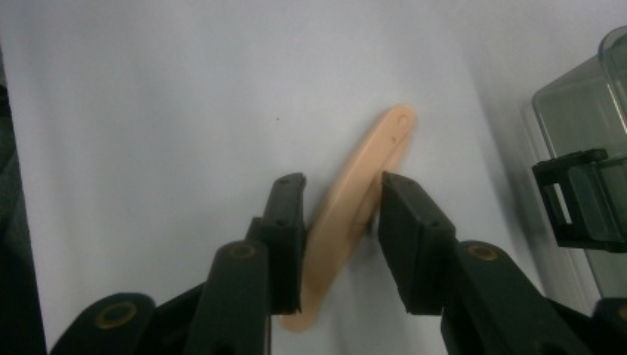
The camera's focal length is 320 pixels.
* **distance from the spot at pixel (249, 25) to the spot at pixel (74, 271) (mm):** 108
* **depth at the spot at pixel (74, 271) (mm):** 111
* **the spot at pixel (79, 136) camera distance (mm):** 116
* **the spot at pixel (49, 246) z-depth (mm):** 112
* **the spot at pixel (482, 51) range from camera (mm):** 117
